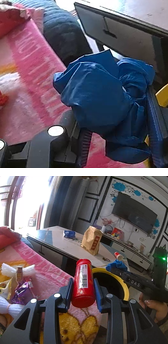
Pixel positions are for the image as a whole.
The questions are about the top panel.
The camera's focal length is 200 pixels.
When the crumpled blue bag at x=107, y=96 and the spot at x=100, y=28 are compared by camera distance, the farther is the spot at x=100, y=28.
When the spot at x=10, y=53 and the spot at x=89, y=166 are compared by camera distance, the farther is the spot at x=10, y=53.
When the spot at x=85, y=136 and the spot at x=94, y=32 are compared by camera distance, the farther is the spot at x=94, y=32.
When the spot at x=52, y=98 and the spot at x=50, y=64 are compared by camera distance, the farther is the spot at x=50, y=64.
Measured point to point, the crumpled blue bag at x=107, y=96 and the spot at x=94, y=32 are 100 centimetres apart.
